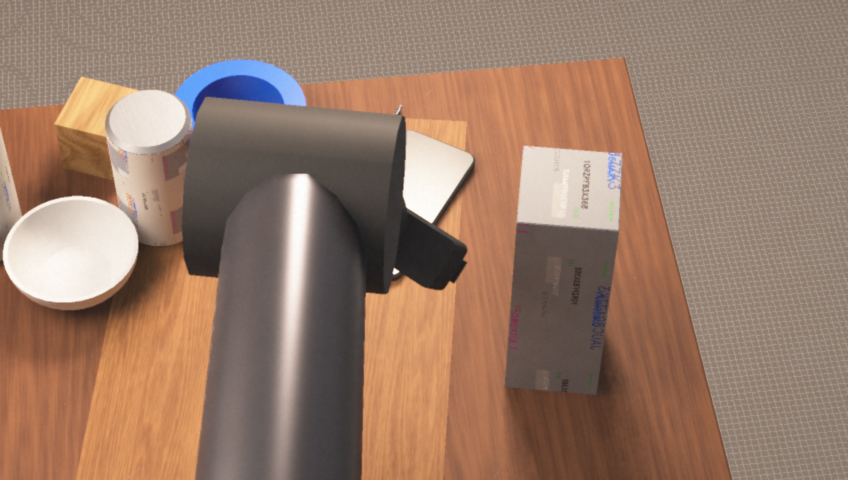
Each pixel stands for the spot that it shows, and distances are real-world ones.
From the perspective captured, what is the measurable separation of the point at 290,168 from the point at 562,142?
0.572m

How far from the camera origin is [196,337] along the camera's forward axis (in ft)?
4.940

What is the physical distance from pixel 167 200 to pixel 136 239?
4.0 cm

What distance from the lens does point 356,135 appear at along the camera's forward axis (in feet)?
3.633

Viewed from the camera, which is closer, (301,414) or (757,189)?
(301,414)

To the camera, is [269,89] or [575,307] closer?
[575,307]

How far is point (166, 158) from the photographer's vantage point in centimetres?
147.6

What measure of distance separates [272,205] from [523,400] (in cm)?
45.3

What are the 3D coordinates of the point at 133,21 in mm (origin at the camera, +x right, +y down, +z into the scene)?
(-454, -341, 3024)

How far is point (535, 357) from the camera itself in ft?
4.740

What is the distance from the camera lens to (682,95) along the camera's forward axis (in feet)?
9.638

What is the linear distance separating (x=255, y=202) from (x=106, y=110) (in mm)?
527

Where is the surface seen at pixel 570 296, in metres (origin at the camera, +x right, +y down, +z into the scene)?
(0.104, 0.040, 1.381)

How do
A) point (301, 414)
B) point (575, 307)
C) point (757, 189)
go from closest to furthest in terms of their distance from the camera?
point (301, 414) → point (575, 307) → point (757, 189)

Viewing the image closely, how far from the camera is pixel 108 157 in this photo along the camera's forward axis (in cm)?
158.1

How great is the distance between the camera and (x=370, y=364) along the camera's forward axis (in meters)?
1.491

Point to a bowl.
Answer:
[71, 252]

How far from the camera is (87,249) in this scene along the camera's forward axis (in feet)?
5.096
